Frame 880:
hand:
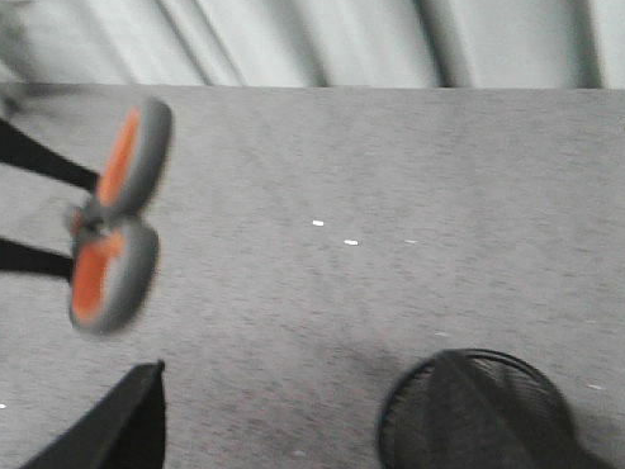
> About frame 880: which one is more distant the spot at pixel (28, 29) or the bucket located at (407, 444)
The spot at pixel (28, 29).
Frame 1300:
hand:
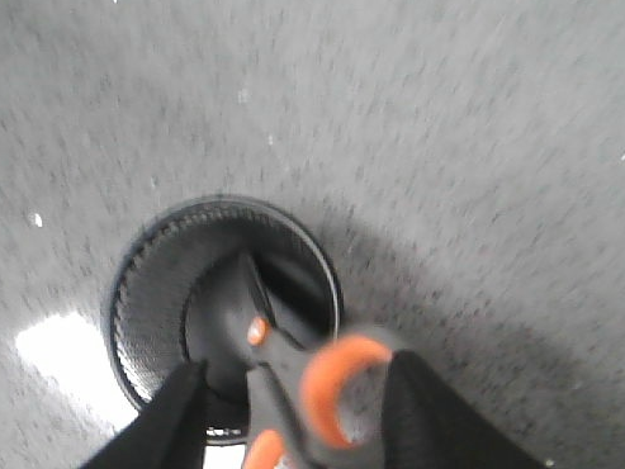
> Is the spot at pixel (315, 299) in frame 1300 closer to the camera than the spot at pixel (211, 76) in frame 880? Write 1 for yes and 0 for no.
1
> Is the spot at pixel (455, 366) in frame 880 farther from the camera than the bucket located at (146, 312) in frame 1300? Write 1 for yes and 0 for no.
0
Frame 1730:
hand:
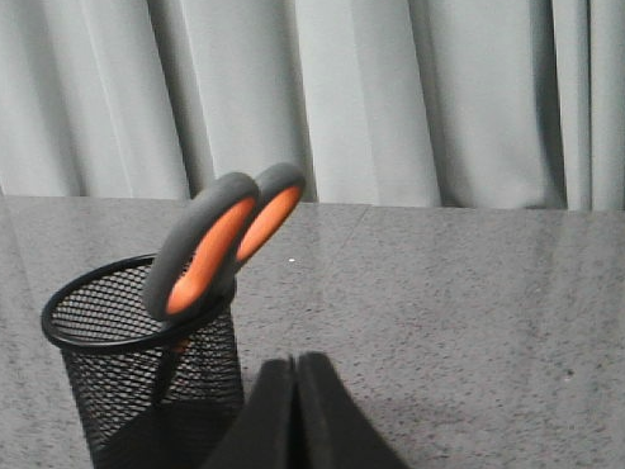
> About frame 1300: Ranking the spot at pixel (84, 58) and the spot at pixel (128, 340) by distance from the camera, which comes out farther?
The spot at pixel (84, 58).
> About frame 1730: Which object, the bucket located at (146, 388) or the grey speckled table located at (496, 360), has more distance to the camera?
The grey speckled table.
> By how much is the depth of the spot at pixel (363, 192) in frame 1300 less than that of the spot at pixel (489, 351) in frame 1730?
2.1 inches.
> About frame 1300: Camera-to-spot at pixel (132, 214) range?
13.2 inches.
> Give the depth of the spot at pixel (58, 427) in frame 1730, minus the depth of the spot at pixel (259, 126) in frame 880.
-14.5 inches.
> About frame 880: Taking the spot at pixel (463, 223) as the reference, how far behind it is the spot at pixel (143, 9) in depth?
11.9 inches.
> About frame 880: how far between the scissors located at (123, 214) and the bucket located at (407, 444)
7.2 inches.
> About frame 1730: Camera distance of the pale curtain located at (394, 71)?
23.3 inches.
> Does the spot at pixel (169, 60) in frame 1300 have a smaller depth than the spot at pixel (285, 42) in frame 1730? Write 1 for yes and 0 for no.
1
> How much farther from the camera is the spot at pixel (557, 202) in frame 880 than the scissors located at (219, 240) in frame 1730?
10.4 inches.
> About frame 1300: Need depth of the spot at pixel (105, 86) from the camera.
13.8 inches.
